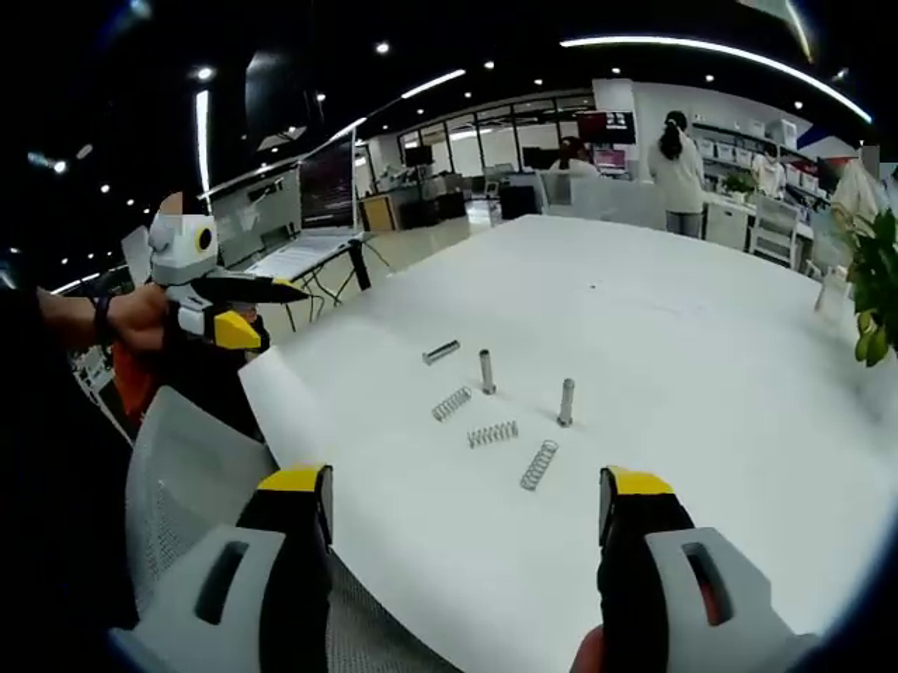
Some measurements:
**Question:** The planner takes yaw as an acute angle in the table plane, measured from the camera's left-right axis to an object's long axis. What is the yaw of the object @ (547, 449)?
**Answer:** Approximately 53 degrees

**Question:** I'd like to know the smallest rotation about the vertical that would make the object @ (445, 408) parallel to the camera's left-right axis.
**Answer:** Approximately 41 degrees

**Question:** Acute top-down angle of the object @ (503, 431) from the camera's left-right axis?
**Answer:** Approximately 9 degrees

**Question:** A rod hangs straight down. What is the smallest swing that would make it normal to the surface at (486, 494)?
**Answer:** Approximately 0 degrees

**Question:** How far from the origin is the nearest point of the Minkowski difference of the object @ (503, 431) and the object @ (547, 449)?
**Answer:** Approximately 3 centimetres

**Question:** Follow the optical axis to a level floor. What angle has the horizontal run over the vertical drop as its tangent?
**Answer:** Approximately 58 degrees

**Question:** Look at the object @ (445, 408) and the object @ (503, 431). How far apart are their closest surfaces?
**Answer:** Approximately 4 centimetres

